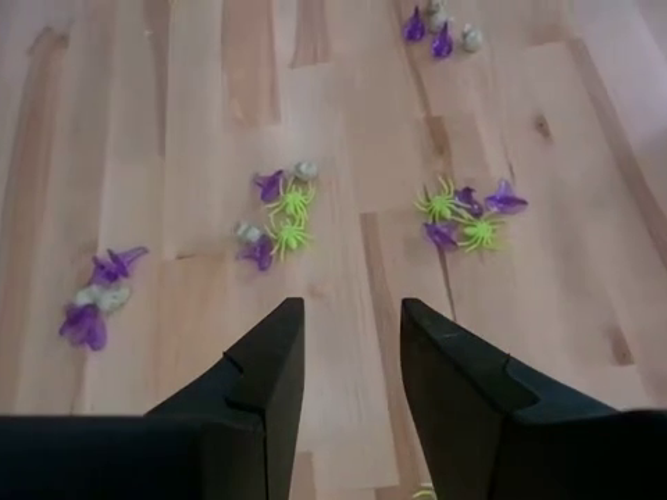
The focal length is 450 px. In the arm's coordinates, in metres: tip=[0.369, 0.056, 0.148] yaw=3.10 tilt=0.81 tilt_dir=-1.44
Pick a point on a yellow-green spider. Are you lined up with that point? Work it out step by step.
Yellow-green spider: at (442, 209)
Going straight down, the gripper lands at: (387, 397)
Error right in the picture ≈ 0.040 m
Error up in the picture ≈ 0.109 m
Picture right, in the arm's axes = (cos(yaw), sin(yaw)) = (cos(3.10), sin(3.10)) = (-0.999, 0.042)
Picture up, in the arm's axes = (-sin(yaw), cos(yaw)) = (-0.042, -0.999)
Move = error right · picture right + error up · picture up = 0.040 · (-0.999, 0.042) + 0.109 · (-0.042, -0.999) = (-0.045, -0.107) m
New position = tip + move = (0.369, 0.056) + (-0.045, -0.107) = (0.324, -0.051) m
Length of the move = √((-0.045)² + (-0.107)²) = 0.116 m
Lined up (within 0.02 m)? 0.116 ≥ 0.02, so no
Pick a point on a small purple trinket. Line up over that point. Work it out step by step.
Small purple trinket: at (414, 28)
Going straight down, the gripper lands at: (387, 397)
Error right in the picture ≈ 0.036 m
Error up in the picture ≈ 0.263 m
Picture right, in the arm's axes = (cos(yaw), sin(yaw)) = (cos(3.10), sin(3.10)) = (-0.999, 0.042)
Picture up, in the arm's axes = (-sin(yaw), cos(yaw)) = (-0.042, -0.999)
Move = error right · picture right + error up · picture up = 0.036 · (-0.999, 0.042) + 0.263 · (-0.042, -0.999) = (-0.047, -0.261) m
New position = tip + move = (0.369, 0.056) + (-0.047, -0.261) = (0.322, -0.205) m
Length of the move = √((-0.047)² + (-0.261)²) = 0.265 m
Lined up already (within 0.02 m)? 0.265 ≥ 0.02, so no
